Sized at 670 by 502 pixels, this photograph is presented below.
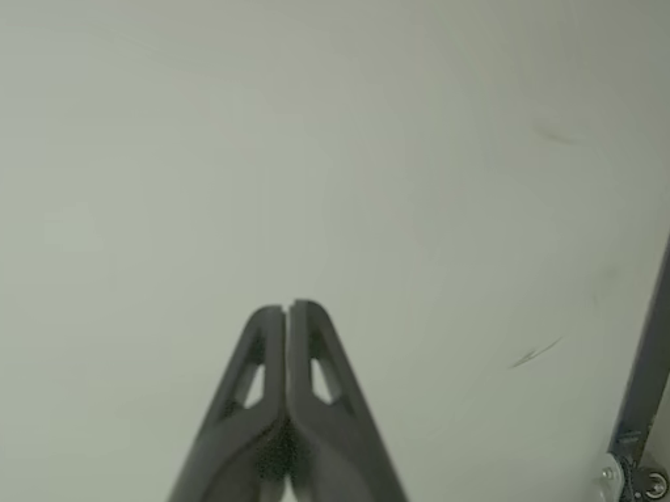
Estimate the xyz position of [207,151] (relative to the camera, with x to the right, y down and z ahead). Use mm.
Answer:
(-102, -81, 522)

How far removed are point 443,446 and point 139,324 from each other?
0.374 meters

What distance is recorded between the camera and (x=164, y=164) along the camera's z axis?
20.48 inches

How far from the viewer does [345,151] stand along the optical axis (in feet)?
1.782

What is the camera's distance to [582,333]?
0.685m

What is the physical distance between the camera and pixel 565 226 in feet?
2.023

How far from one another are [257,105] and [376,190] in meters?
0.127

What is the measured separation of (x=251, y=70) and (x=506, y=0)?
0.639 ft

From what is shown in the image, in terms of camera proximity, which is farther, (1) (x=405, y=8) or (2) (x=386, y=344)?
(2) (x=386, y=344)

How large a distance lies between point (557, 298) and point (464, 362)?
0.361 ft

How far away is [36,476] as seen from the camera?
656mm

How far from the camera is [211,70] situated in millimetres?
491

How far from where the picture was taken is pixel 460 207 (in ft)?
1.929

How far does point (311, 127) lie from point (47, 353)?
32.6cm

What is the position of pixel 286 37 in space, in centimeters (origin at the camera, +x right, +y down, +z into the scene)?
(-3.6, -15.8, 48.9)

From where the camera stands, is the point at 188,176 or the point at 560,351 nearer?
the point at 188,176

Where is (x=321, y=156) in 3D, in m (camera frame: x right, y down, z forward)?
(-0.010, -0.078, 0.542)

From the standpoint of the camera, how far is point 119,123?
0.497 m

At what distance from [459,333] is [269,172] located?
262 mm

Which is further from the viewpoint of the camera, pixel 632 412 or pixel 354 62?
pixel 632 412

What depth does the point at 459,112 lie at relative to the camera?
54.3 cm
